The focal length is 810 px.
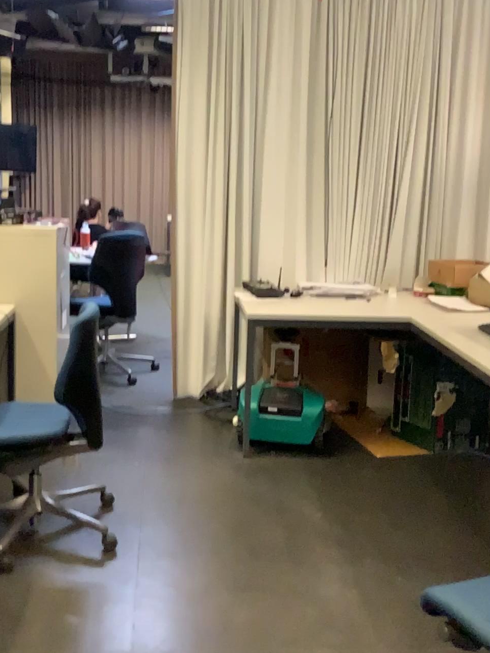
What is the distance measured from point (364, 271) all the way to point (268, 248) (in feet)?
1.96

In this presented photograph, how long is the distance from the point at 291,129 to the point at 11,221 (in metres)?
1.71

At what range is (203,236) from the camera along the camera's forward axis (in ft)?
15.8

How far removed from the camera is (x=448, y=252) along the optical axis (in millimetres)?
4956

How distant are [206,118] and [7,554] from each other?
2733 millimetres

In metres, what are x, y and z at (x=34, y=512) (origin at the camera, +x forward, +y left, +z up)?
(3.26, 0.84, -0.74)

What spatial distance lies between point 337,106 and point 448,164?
29.7 inches

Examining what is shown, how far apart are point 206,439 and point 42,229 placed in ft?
4.61

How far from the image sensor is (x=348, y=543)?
3.23m

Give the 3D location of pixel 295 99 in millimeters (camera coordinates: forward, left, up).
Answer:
(4710, -297, 1338)

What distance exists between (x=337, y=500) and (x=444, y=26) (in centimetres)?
284

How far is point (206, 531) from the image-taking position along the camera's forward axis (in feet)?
10.8

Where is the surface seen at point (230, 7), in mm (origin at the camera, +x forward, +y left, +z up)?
(4563, 83, 1839)

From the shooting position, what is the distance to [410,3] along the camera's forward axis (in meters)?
4.65

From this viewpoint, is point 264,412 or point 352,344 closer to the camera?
point 264,412

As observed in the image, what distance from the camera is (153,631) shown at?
258 centimetres

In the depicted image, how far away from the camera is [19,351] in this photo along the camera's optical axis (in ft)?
13.4

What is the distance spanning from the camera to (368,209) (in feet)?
16.0

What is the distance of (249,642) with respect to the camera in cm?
254
